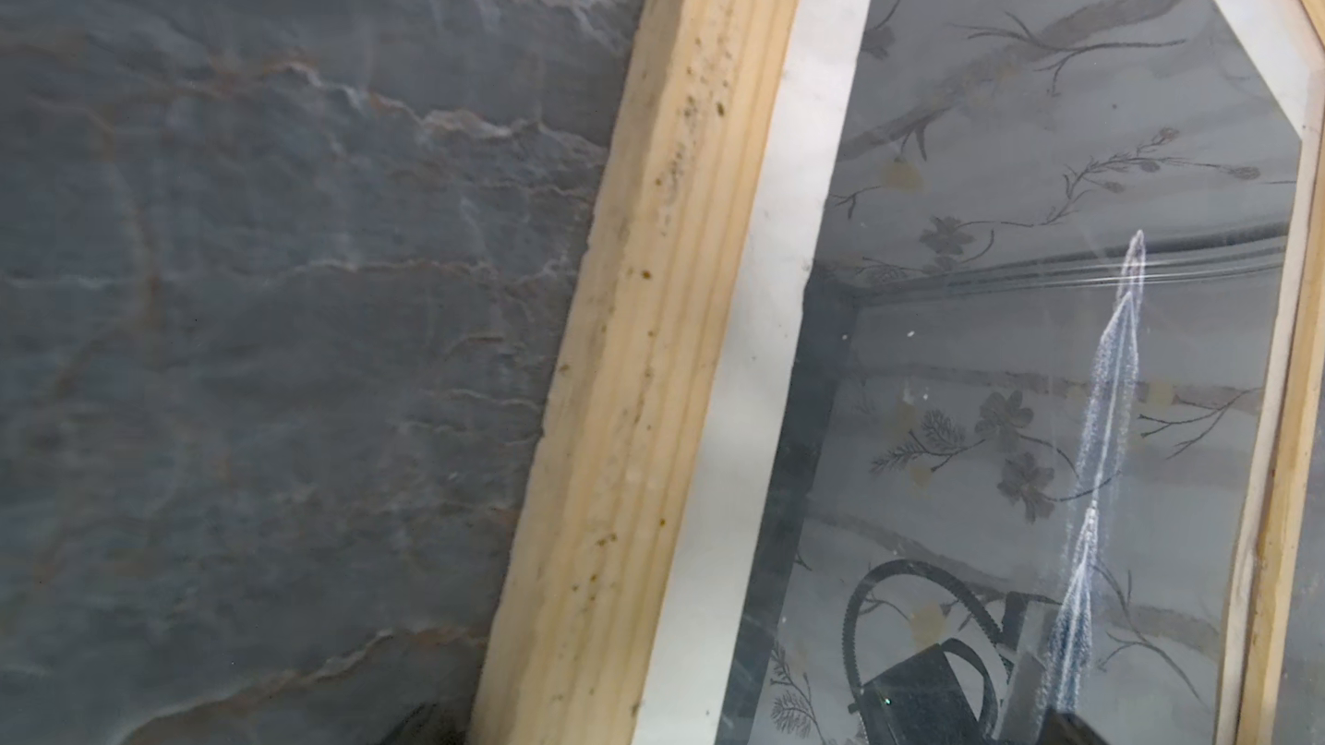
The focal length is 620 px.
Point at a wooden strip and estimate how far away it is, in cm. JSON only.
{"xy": [553, 720], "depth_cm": 8.9}
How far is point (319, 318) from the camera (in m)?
0.087
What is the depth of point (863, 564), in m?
0.143
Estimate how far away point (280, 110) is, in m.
0.084
